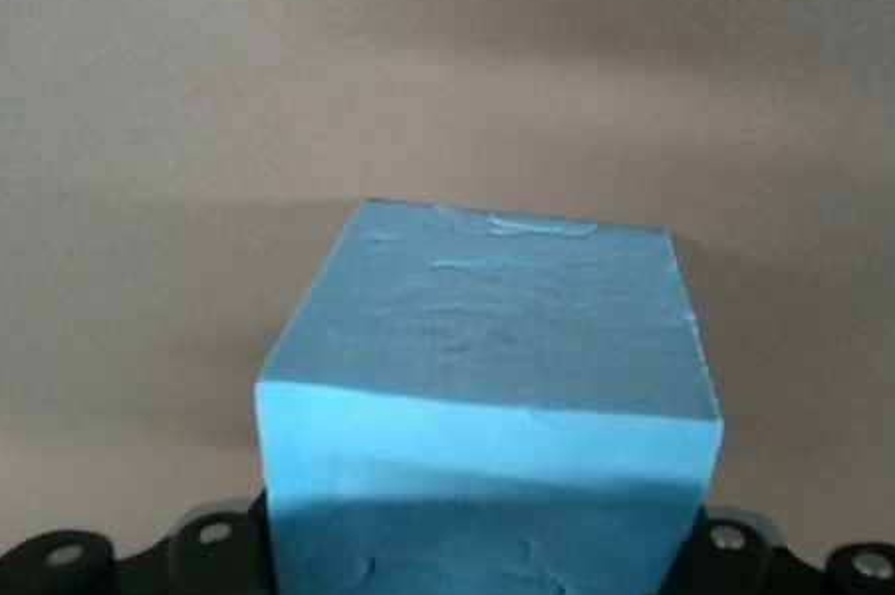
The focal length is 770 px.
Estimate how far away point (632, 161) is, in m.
0.15
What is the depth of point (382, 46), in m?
0.14
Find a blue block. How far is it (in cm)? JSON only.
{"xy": [487, 411], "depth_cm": 10.3}
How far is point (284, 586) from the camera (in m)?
0.11
